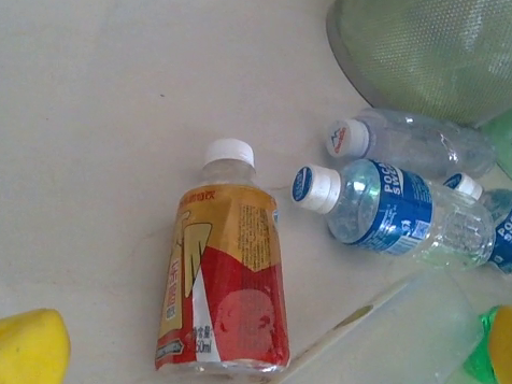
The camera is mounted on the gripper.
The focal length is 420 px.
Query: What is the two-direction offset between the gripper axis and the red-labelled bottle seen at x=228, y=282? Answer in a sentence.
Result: The alignment correction needed for the red-labelled bottle seen at x=228, y=282 in gripper coordinates is 2.2cm to the left and 5.8cm down.
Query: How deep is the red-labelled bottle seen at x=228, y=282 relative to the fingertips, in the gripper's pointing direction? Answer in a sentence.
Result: To be level with the red-labelled bottle seen at x=228, y=282, the gripper must still advance 8.5cm.
